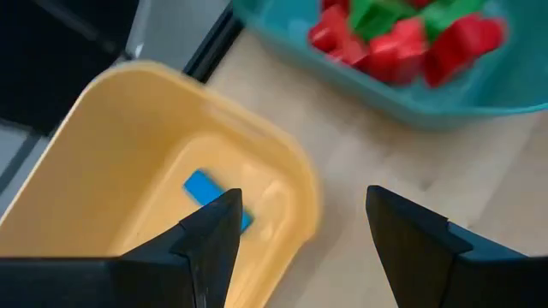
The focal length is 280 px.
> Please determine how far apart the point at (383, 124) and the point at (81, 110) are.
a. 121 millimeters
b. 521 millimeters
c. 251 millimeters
c
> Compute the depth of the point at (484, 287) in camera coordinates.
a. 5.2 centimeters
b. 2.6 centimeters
a
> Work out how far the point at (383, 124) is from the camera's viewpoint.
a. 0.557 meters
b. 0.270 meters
b
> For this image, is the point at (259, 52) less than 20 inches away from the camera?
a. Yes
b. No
a
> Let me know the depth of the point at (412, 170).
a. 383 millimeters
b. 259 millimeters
b
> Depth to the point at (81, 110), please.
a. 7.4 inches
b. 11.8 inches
a
